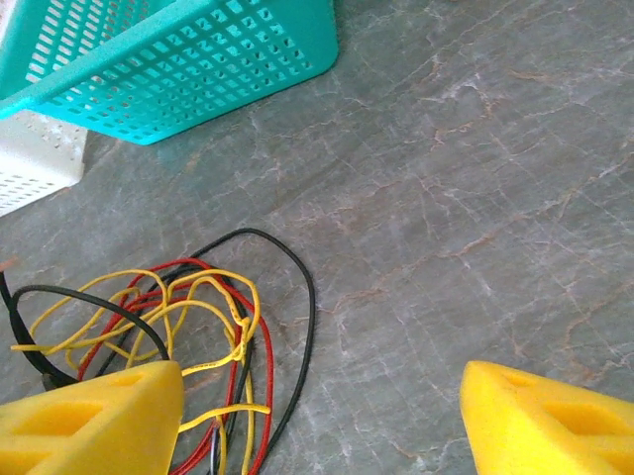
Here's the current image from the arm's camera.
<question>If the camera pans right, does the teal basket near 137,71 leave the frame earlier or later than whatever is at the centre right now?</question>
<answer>earlier</answer>
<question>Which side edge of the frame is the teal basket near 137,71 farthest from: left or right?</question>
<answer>right</answer>
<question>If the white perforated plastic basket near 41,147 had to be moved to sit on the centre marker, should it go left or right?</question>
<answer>right</answer>
